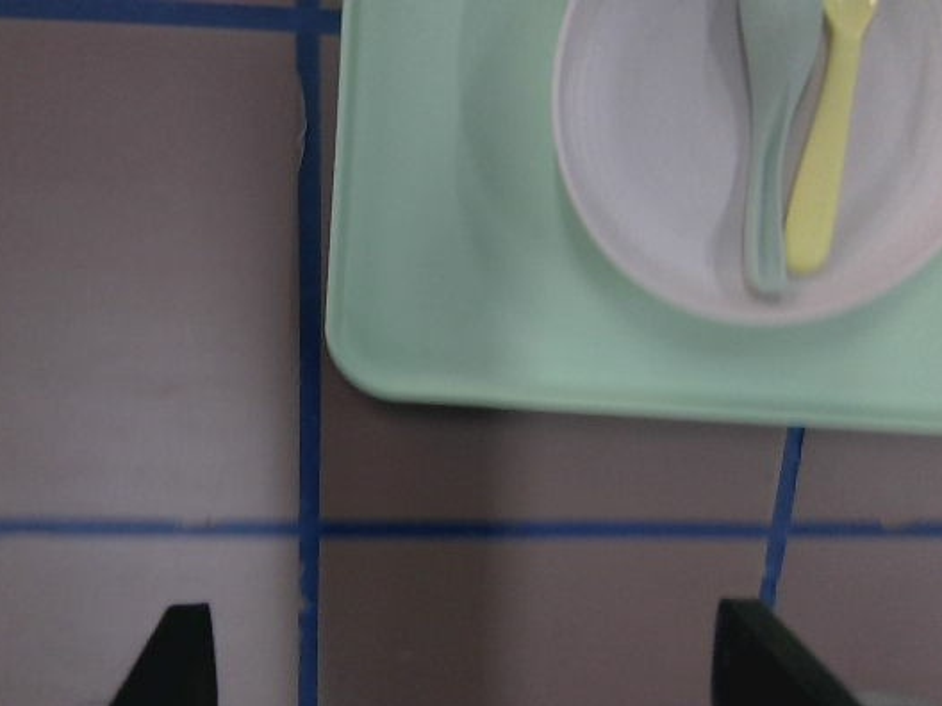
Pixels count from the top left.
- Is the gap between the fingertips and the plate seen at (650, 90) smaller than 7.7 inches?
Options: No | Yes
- No
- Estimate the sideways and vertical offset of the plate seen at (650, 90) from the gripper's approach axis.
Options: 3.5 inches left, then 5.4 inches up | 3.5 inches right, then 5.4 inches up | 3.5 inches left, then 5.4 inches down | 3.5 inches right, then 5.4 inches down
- 3.5 inches right, then 5.4 inches up
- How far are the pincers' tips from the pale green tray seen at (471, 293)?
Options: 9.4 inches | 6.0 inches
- 9.4 inches
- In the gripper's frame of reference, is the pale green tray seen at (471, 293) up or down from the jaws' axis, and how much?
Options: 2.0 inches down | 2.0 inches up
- 2.0 inches up
